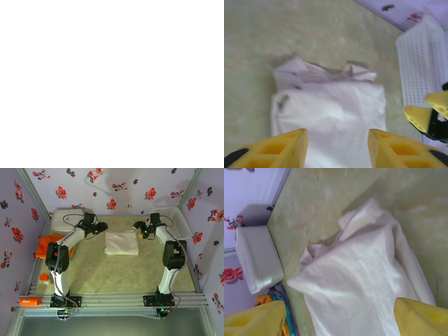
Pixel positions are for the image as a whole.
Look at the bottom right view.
1. How far left or right should I steer the arm to line up with the shirt seen at <361, 283>, in metres? Tell me briefly.
About 0.032 meters to the right, I think.
2. Teleop check — nudging the hand 0.18 meters forward, would it still be short of the shirt seen at <361, 283>? Reply YES or NO.
NO.
